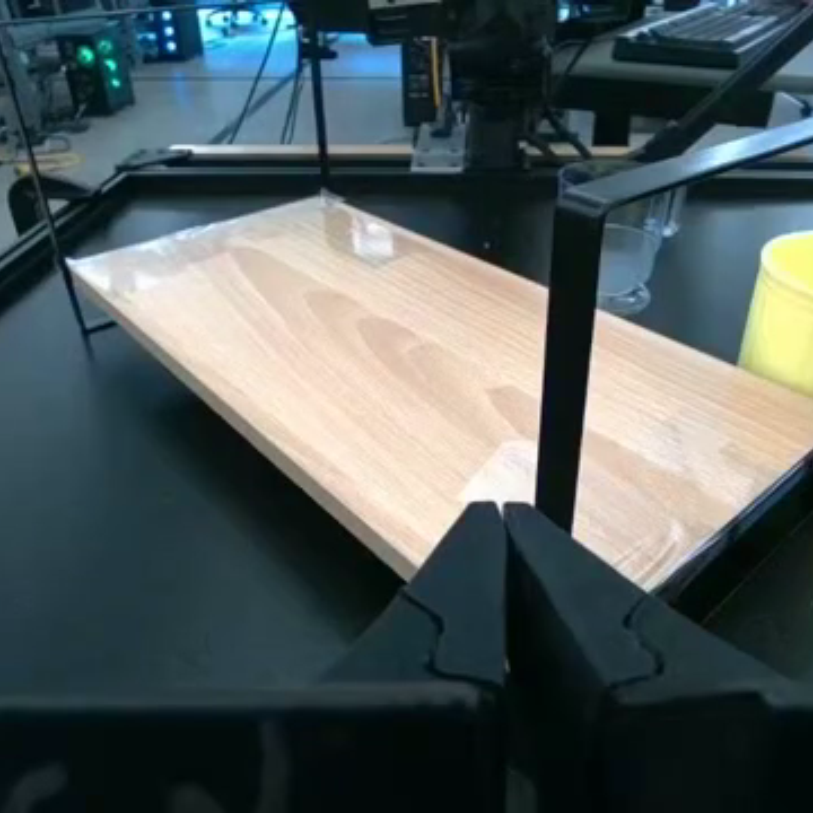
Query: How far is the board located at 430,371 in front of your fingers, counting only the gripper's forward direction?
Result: Approx. 9.6 inches.
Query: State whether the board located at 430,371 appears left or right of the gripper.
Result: Left.
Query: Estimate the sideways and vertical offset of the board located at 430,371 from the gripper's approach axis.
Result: Left: 0.5 inches, down: 1.8 inches.
